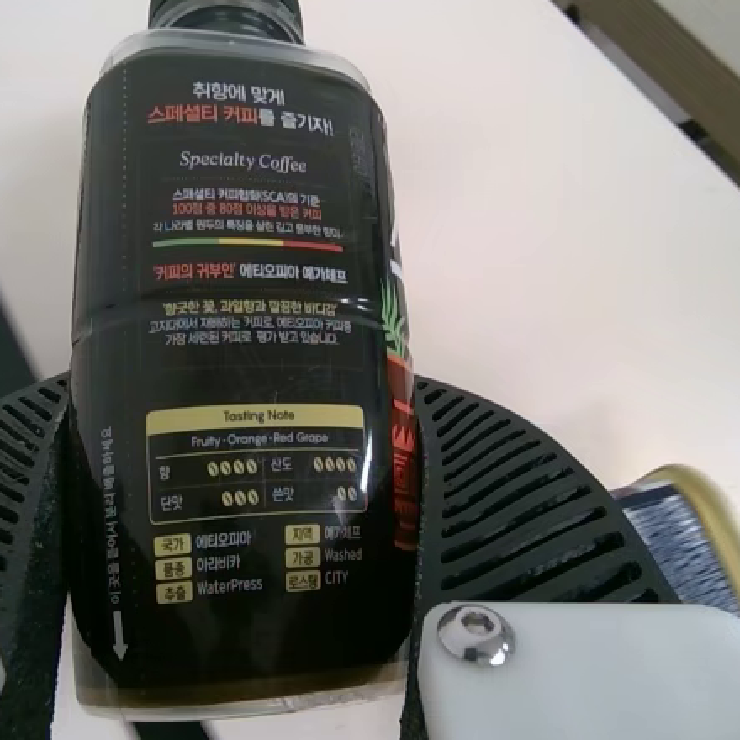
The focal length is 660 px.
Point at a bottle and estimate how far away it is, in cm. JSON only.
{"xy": [244, 433], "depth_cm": 9.2}
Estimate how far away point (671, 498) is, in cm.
16.1
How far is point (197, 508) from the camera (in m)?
0.090
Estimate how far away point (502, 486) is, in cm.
9.1
